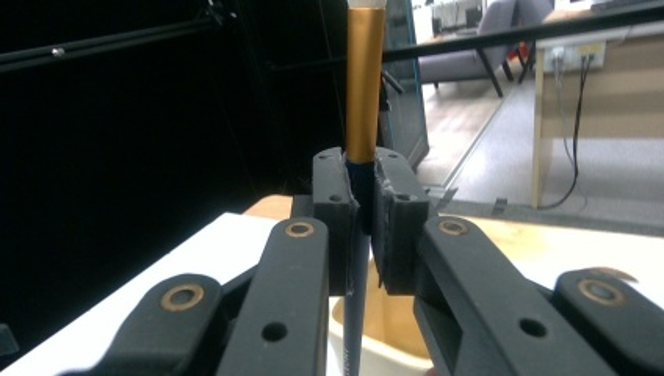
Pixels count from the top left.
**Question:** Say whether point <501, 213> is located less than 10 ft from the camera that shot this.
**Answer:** yes

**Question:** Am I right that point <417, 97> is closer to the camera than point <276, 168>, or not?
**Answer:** no

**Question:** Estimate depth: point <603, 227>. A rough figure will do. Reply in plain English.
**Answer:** Judging by eye, point <603, 227> is 4 ft from the camera.

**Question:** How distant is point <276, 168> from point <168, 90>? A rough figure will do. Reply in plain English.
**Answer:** Between point <168, 90> and point <276, 168>, the distance is 2 ft.

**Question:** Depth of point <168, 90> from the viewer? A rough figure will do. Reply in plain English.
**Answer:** Point <168, 90> lies at roughly 4 ft from the camera.

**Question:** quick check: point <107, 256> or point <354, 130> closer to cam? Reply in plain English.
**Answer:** Between point <354, 130> and point <107, 256>, the nearer to the camera turns out to be point <354, 130>.

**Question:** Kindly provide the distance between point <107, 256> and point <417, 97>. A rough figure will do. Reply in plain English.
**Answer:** A string stretched from point <107, 256> to point <417, 97> would measure 6 ft.

